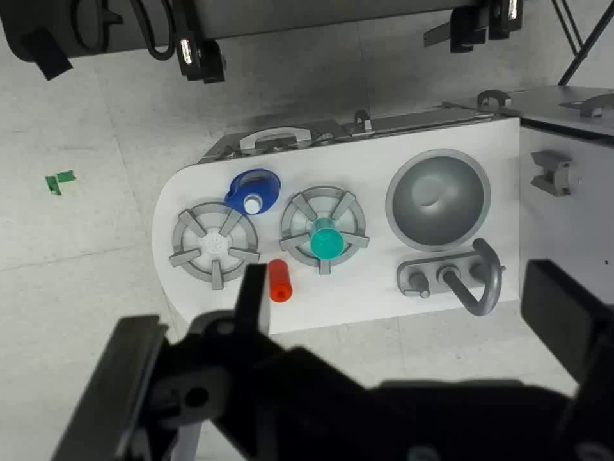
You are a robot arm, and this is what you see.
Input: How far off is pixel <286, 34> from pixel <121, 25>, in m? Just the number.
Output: 0.712
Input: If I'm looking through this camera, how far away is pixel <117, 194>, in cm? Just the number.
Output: 115.7
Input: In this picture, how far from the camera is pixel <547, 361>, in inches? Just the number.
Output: 52.4
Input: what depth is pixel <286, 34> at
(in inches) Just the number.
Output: 41.9
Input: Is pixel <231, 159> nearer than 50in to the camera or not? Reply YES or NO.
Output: YES
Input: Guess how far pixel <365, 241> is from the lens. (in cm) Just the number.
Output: 71.4
